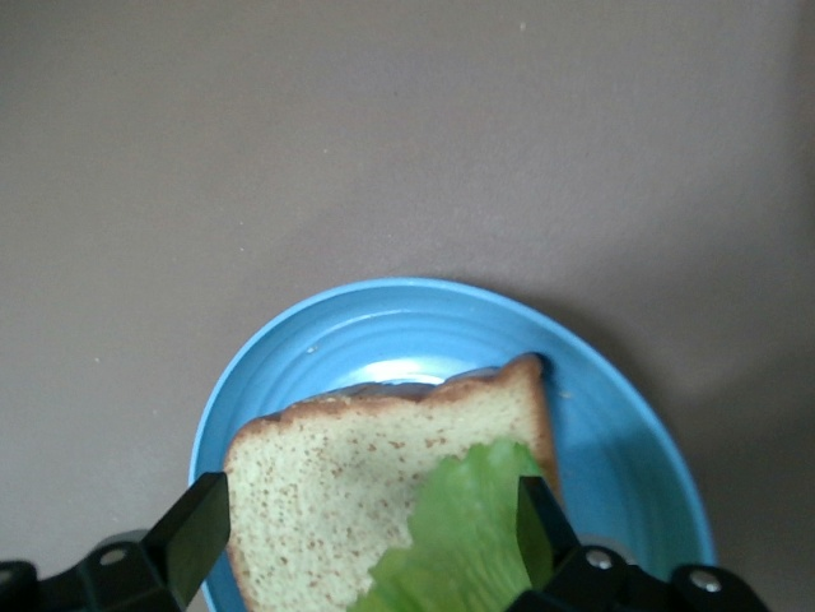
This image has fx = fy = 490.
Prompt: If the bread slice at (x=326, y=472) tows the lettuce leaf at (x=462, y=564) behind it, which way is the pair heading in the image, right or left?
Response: Left.

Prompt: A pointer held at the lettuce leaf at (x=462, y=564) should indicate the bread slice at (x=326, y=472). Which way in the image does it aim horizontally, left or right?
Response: Left.

